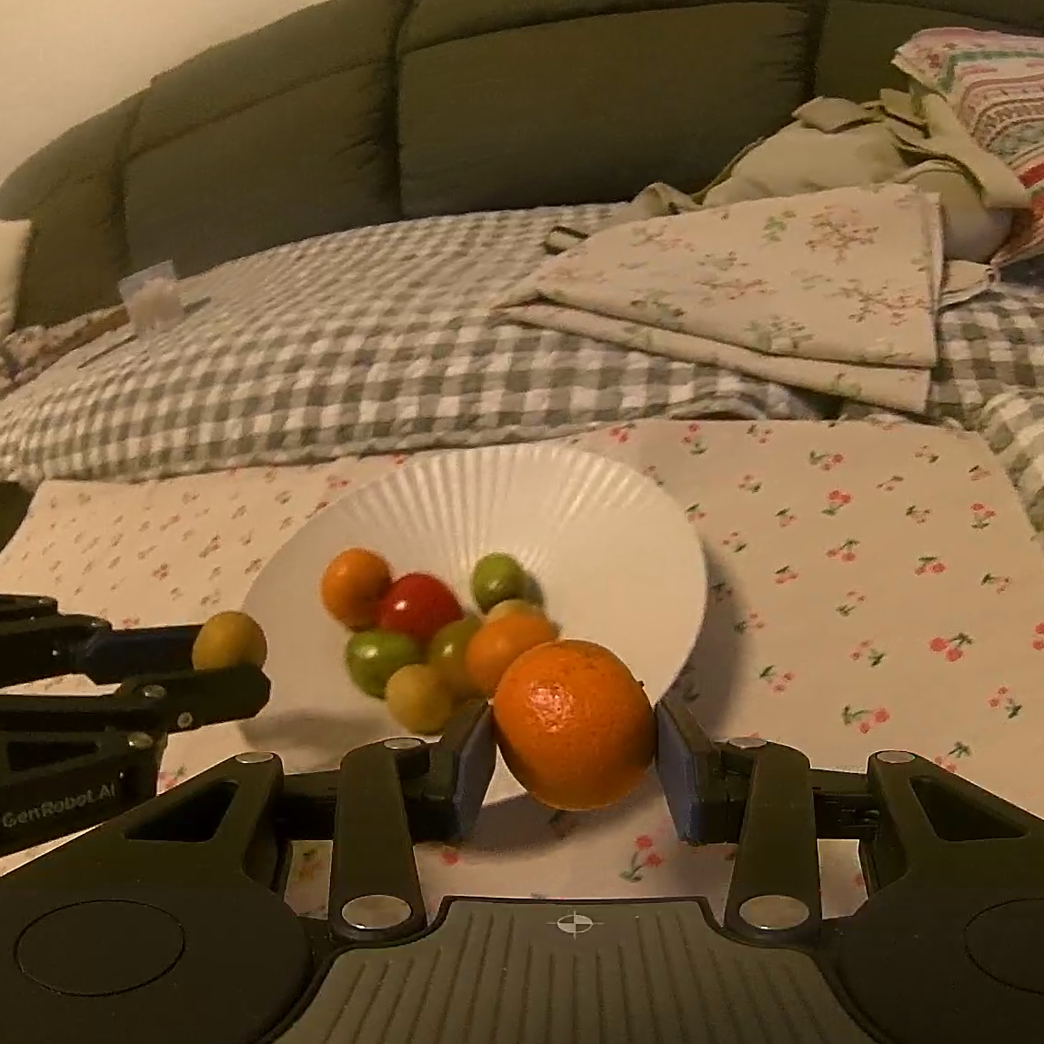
For the longest reach from an image edge to the cherry-print cloth at pixel (881, 597), should the arm enter from the right or left edge?
Answer: Left.
Would nudging the camera leftward bring the cherry-print cloth at pixel (881, 597) closer to the middle of the view?
Answer: No.
